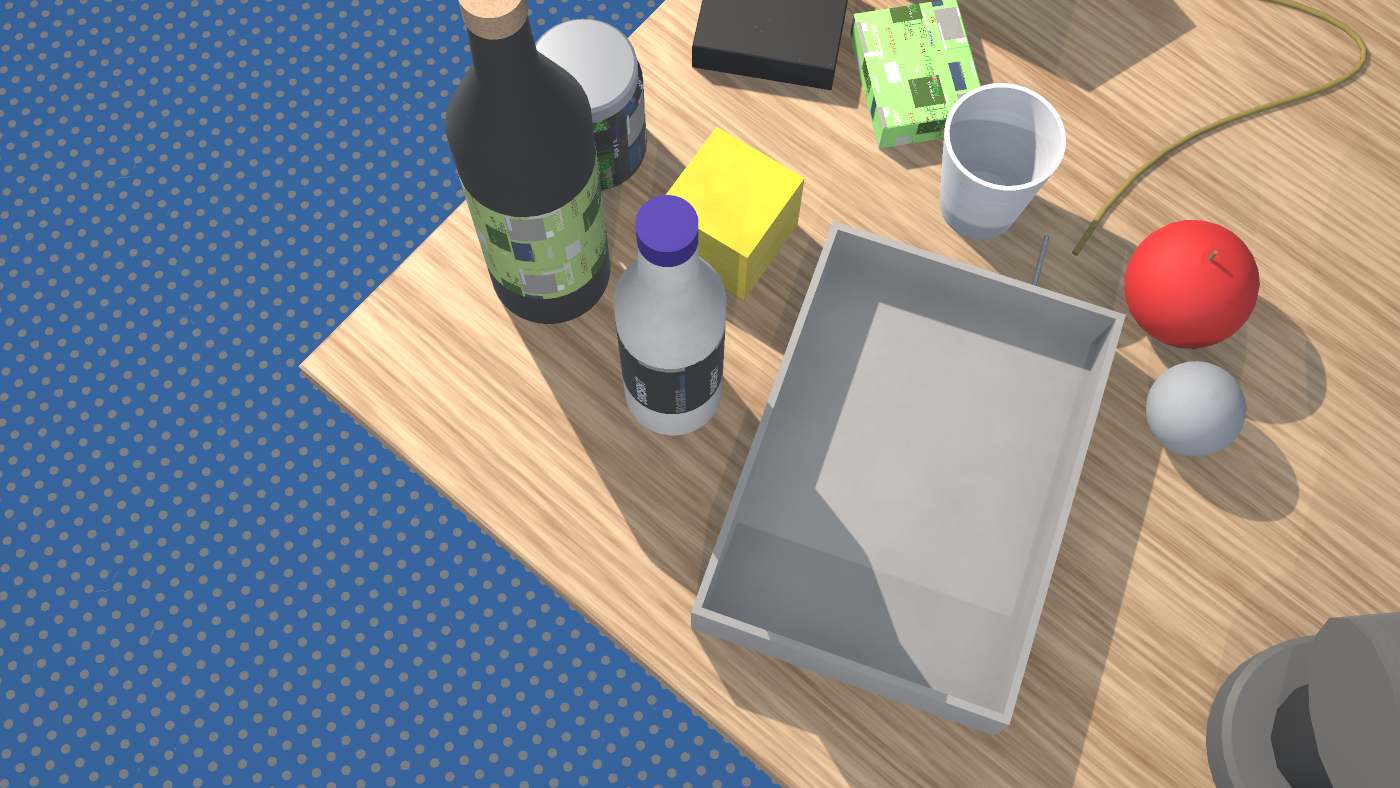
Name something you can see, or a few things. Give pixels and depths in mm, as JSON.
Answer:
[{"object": "cube", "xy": [739, 208], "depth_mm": 901}]

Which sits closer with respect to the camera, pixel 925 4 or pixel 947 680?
pixel 947 680

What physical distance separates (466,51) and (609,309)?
112.3 centimetres

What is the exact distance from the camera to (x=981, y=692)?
2.839 ft

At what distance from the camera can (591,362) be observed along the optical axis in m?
0.94

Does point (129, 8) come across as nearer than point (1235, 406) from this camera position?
No

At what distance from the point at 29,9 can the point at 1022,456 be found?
63.72 inches

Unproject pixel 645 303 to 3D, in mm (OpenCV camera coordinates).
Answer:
(-28, -46, 766)

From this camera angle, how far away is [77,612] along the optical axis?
67.70 inches

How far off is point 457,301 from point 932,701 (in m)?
0.38

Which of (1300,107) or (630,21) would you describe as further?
(630,21)

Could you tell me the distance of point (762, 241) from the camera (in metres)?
0.90

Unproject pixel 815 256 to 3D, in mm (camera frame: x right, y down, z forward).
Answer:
(74, -88, 960)

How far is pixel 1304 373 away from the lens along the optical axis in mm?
935

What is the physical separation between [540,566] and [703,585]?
10.9 cm

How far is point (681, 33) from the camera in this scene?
3.331 ft

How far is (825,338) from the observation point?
0.94 m

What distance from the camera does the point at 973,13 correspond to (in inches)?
40.22
